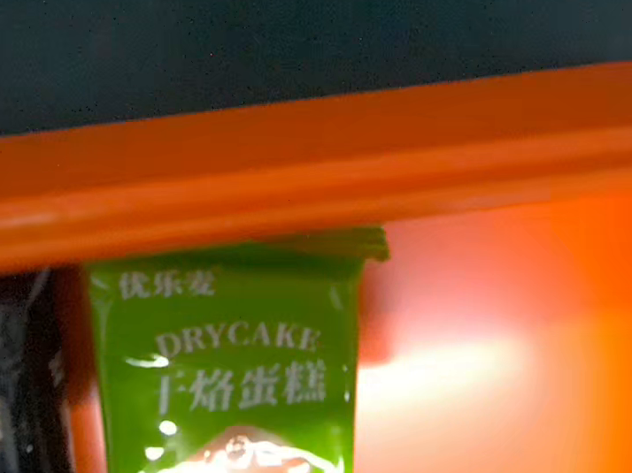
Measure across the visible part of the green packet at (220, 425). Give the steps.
Actual size ≈ 4.2 cm
Opposite edges: (106, 435), (354, 414)
Size in pixels = √((354 - 106)² + (435 - 414)²) = 249 px
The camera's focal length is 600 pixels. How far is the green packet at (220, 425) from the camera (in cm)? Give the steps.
Distance from the camera = focal length × actual size / size in pixels = 600 × 4.2 / 249 = 10.1 cm
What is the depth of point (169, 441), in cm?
10.0
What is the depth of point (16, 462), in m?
0.099
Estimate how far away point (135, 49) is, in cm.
9.8
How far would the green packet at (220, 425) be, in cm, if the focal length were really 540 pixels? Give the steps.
Distance from the camera = focal length × actual size / size in pixels = 540 × 4.2 / 249 = 9.1 cm
